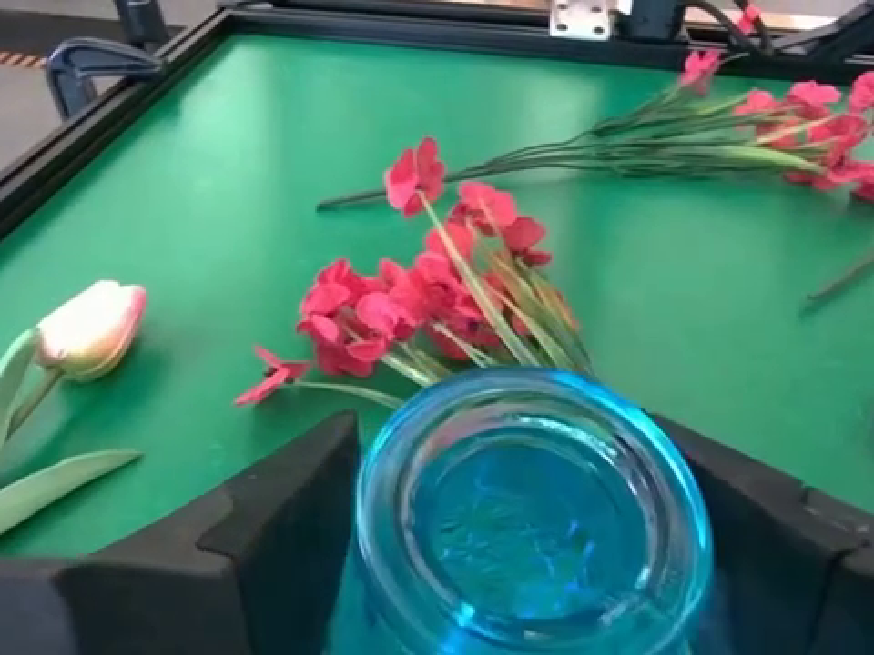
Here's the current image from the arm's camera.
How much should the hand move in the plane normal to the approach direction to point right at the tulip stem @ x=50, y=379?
16.4 cm to the left; 4.0 cm down.

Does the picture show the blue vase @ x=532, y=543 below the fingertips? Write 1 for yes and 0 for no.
1.

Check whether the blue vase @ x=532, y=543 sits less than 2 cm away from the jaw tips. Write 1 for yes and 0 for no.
0

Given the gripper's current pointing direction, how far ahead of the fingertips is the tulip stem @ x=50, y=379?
About 11.2 cm.

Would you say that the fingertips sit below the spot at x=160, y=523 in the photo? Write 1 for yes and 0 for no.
0.

